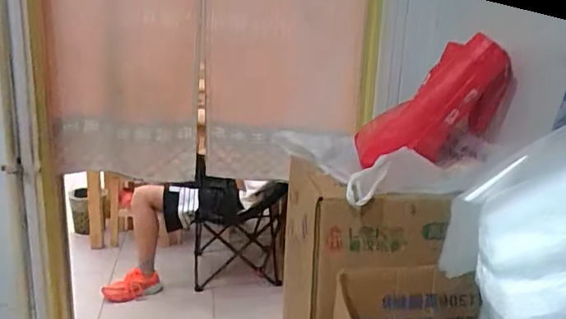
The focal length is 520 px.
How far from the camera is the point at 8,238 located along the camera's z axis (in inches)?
50.57

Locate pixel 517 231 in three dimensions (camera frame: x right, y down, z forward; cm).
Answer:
(16.3, 5.0, 35.9)

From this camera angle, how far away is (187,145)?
4.292ft

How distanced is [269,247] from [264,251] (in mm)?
30

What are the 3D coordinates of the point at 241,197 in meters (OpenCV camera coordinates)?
(-0.191, 0.176, 2.369)

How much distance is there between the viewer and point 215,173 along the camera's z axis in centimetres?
143.2

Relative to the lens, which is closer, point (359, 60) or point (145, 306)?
point (359, 60)

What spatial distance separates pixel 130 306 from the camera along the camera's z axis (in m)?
2.518

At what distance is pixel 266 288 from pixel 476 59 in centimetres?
180.5

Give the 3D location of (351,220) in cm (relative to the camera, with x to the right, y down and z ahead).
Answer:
(10.9, 9.8, 82.1)

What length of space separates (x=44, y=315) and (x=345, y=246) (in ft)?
3.168

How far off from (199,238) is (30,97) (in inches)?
57.06

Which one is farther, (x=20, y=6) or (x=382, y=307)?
(x=20, y=6)

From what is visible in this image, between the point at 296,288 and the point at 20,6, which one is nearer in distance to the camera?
the point at 296,288

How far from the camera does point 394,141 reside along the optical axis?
0.946 metres

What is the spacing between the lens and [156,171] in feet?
4.356

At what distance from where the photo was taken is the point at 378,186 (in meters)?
0.836

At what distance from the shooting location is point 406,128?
3.046 feet

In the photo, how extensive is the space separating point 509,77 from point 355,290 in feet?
1.518

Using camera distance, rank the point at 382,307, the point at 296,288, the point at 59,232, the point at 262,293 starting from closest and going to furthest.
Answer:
1. the point at 382,307
2. the point at 296,288
3. the point at 59,232
4. the point at 262,293

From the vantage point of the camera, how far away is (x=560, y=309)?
332 mm

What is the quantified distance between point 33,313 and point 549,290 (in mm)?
1345

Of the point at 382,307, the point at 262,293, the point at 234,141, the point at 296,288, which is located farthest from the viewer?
the point at 262,293
